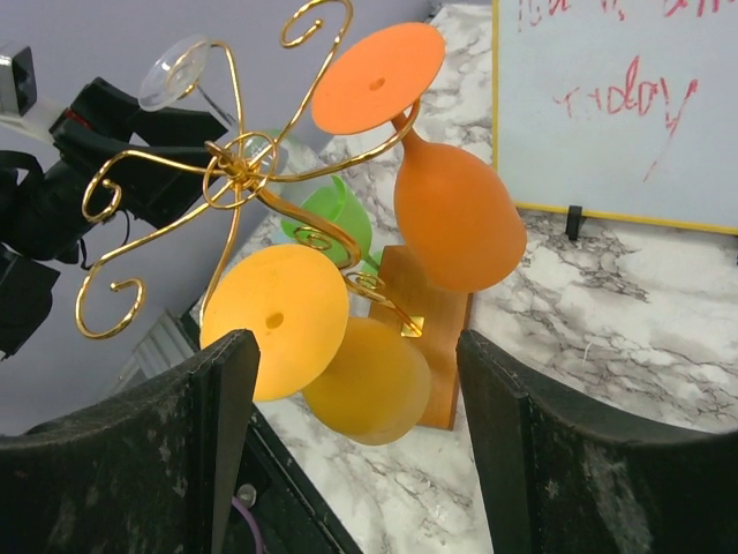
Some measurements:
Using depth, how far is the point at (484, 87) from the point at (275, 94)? about 0.332 metres
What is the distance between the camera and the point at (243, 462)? about 0.575 metres
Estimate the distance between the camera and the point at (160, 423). about 0.082 metres
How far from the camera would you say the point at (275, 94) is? about 0.732 metres
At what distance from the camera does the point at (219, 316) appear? about 0.211 metres
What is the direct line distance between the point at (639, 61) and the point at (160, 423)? about 0.467 metres
